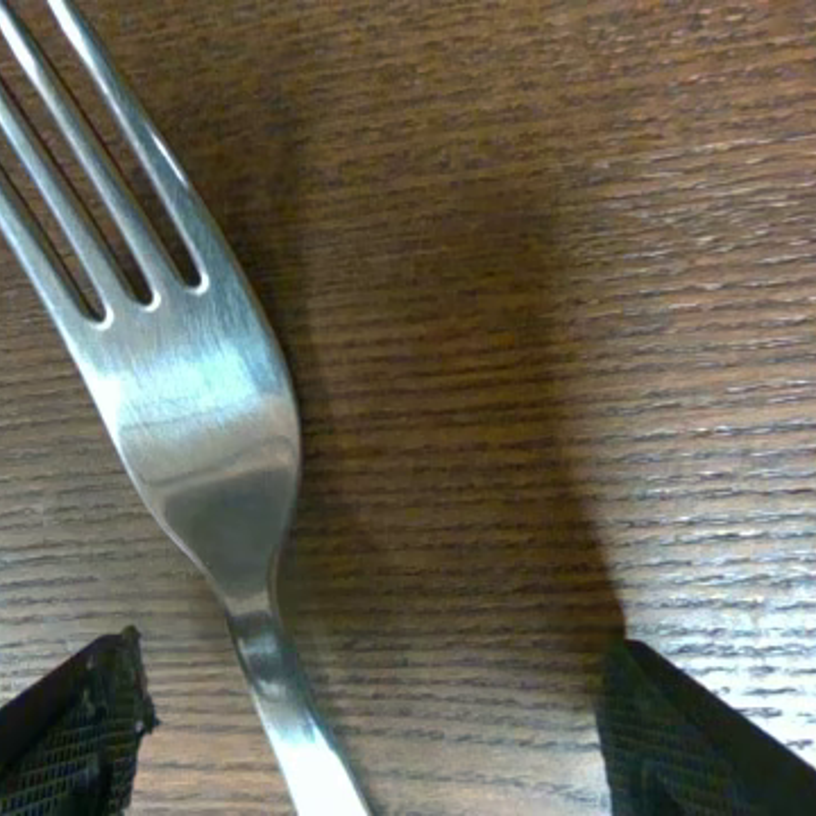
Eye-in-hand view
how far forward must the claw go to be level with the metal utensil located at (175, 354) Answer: About 1.7 centimetres.
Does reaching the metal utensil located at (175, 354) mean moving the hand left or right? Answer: Left.
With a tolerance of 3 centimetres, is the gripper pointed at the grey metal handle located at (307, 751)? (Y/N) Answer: Y
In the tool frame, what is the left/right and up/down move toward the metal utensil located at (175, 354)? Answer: Left 2.4 centimetres; up 3.8 centimetres.
